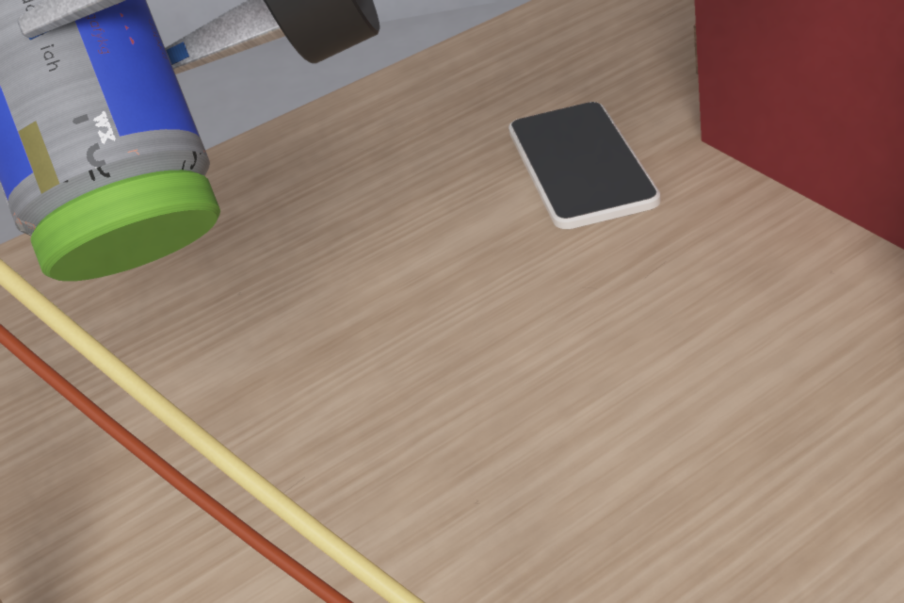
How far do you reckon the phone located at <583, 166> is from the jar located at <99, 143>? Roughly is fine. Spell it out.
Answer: forty-six centimetres
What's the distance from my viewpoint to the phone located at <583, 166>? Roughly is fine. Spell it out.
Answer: eighty-two centimetres
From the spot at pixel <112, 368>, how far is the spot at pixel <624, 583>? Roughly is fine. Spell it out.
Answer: thirty-three centimetres
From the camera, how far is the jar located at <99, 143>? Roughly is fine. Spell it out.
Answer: forty-one centimetres
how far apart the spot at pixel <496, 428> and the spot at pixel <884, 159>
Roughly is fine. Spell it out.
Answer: twenty-six centimetres
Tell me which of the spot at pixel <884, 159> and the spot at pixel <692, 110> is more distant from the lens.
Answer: the spot at pixel <692, 110>
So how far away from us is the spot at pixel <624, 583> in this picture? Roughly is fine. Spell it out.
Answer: fifty-five centimetres
